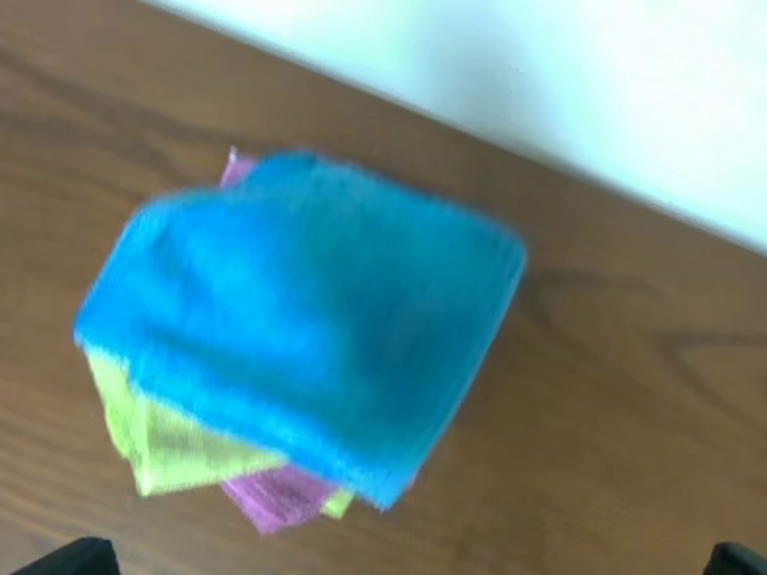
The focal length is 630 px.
[INFO] the blue cloth at <297, 301> physical width: 16.9 centimeters
[INFO] depth at the blue cloth at <297, 301>: 28.0 centimeters
